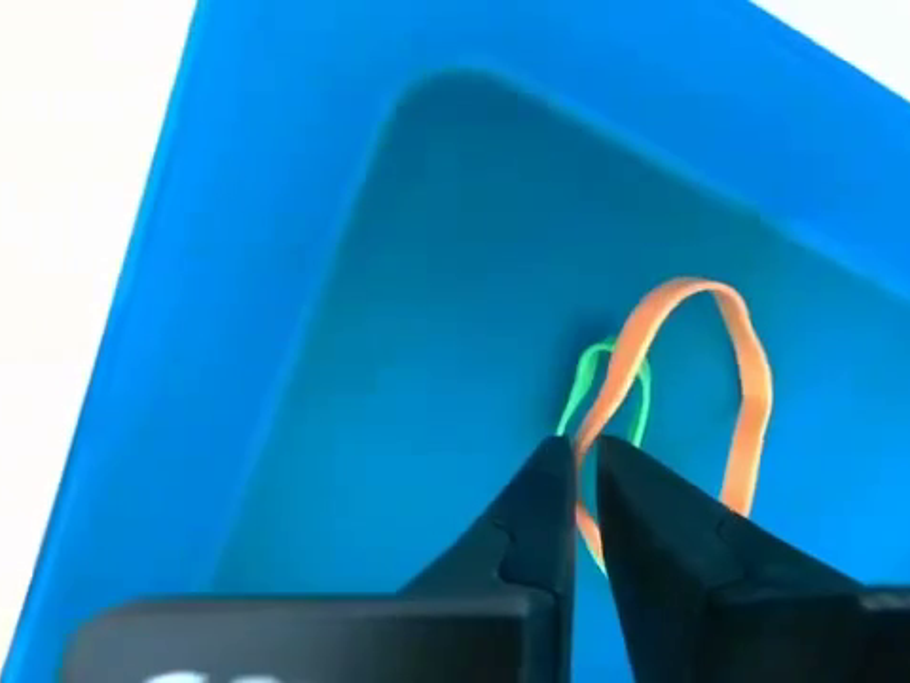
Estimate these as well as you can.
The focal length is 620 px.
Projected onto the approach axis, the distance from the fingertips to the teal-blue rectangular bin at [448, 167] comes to 1.2 inches.
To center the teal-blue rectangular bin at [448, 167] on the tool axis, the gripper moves 1.0 inches to the left and 1.9 inches up.
